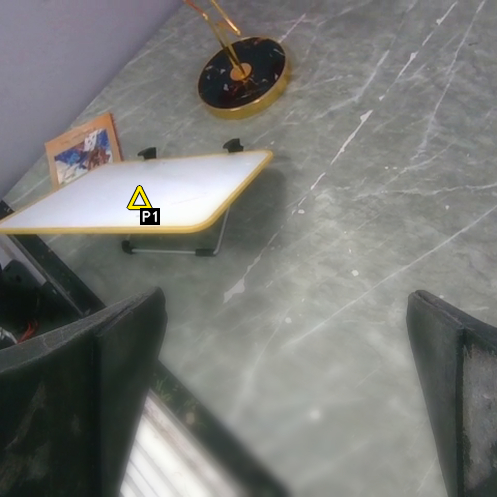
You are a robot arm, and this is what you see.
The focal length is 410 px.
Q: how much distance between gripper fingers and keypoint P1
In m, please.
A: 0.385 meters
